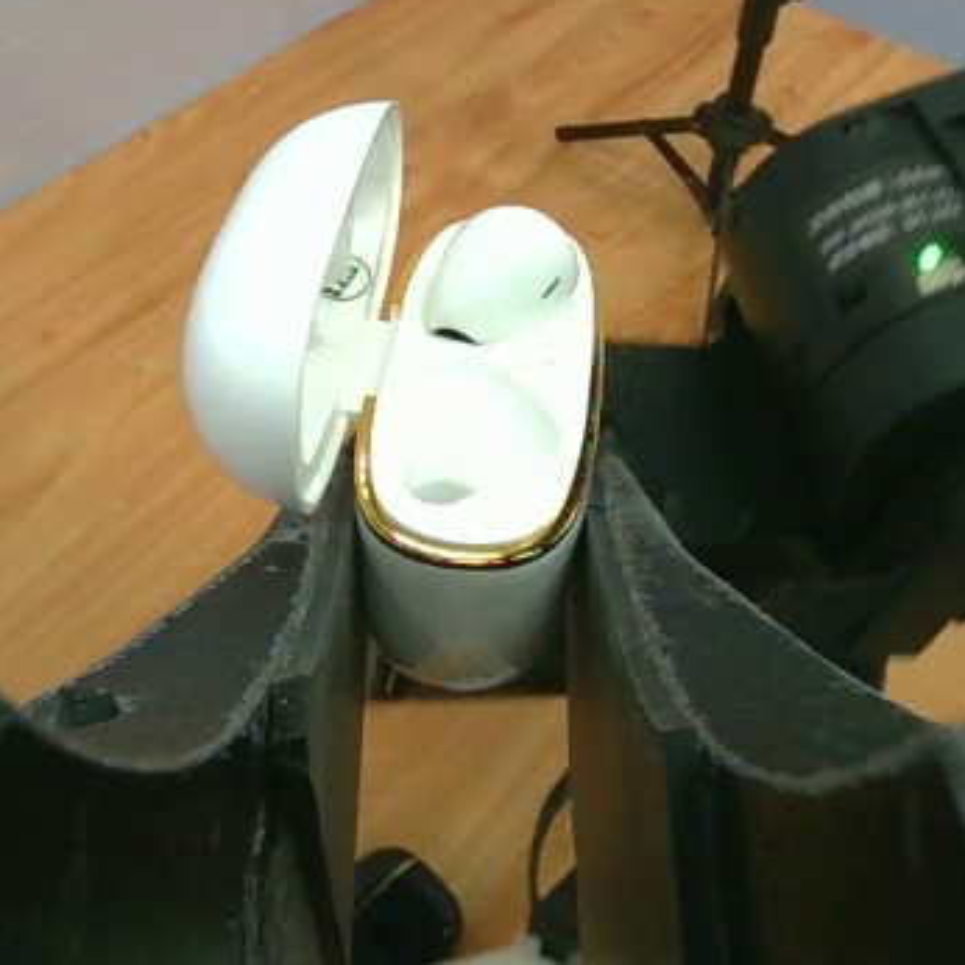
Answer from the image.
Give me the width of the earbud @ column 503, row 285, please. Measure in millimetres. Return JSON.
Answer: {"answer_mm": 15}
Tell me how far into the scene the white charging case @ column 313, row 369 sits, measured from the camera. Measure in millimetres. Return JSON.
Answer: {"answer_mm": 111}
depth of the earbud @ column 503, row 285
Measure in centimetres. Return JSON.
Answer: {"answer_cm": 13.0}
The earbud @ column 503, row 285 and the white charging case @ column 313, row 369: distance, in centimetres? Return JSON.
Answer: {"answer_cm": 2.7}
